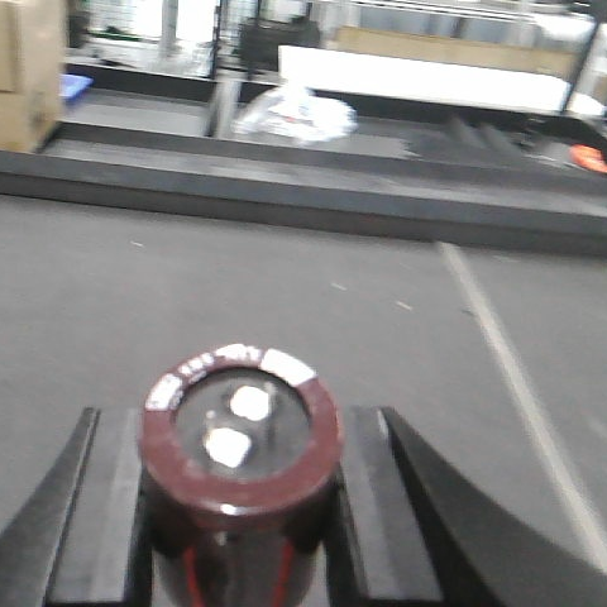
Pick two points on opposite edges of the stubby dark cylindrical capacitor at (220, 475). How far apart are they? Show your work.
Real size ~ 2.8 cm
Edges: (146, 475), (334, 475)
Apparent size = 334 - 146 = 188 px
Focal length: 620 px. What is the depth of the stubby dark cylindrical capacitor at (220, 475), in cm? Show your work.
Depth = focal length * real size / apparent size = 620 * 2.8 / 188 = 9.2 cm
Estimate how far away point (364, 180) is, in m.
1.21
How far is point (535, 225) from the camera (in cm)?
100.1
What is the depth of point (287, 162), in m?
1.23
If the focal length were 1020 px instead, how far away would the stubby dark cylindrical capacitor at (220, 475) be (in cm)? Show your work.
Depth = focal length * real size / apparent size = 1020 * 2.8 / 188 = 15.2 cm
